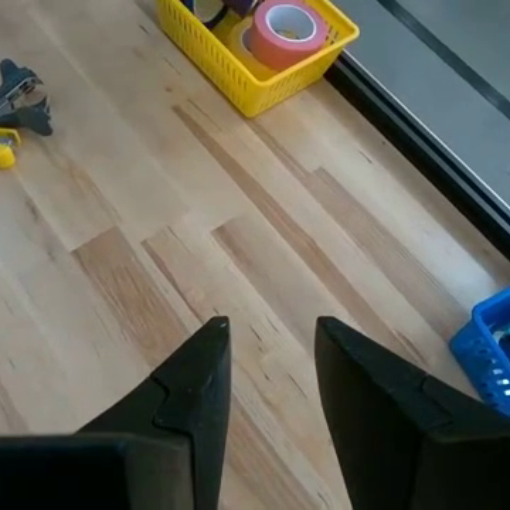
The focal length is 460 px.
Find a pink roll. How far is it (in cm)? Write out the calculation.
Position in the image: (288, 34)
Edges: (251, 35), (326, 35)
Apparent size = 326 - 251 = 75 px
Real size ≈ 6.1 cm
Depth = focal length × real size / apparent size = 460 × 6.1 / 75 = 37.4 cm
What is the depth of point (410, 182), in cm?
38.7
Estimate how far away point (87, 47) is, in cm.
39.7
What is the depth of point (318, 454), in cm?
28.9
